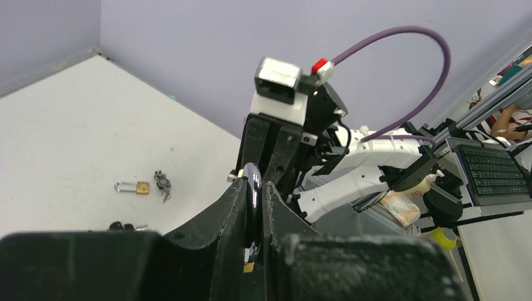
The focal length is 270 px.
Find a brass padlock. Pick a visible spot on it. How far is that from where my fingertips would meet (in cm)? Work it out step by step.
Where the fingertips would meet: at (255, 184), depth ≈ 14.9 cm
Brass padlock: at (143, 185), depth ≈ 64.7 cm
Ahead = object depth - fingertip depth = 64.7 - 14.9 = 49.8 cm
Right of the fingertips ≈ -28.5 cm
Down from the fingertips ≈ 5.8 cm
Total distance = √(ahead² + right² + down²) = √(49.8² + (-28.5)² + 5.8²) = 57.7 cm
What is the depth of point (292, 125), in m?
0.276
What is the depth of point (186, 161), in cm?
75.6
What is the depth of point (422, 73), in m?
0.704
